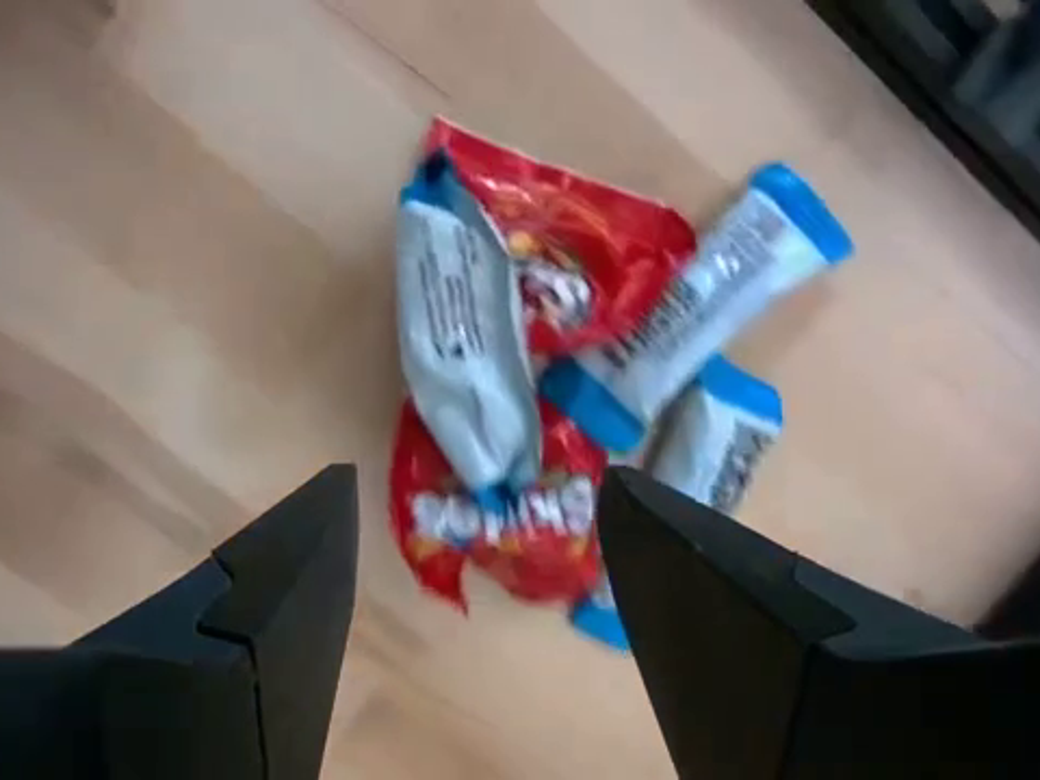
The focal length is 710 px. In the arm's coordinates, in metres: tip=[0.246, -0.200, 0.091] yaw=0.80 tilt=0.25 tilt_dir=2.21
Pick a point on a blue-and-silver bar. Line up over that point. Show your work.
Blue-and-silver bar: at (464, 328)
Where the gripper would land: (462, 427)
Offset right in the image ≈ 0.000 m
Offset up in the image ≈ 0.025 m
Image right, in the arm's axes = (cos(yaw), sin(yaw)) = (cos(0.80), sin(0.80)) = (0.697, 0.717)
Image up, in the arm's axes = (-sin(yaw), cos(yaw)) = (-0.717, 0.697)
Move = offset right × image right + offset up × image up = 0.000 × (0.697, 0.717) + 0.025 × (-0.717, 0.697) = (-0.018, 0.017) m
Target = tip + move = (0.246, -0.200) + (-0.018, 0.017) = (0.228, -0.183) m
Distance to move = √((-0.018)² + 0.017²) = 0.025 m
Lined up to begin with (within 0.02 m)? 0.025 ≥ 0.02, so no
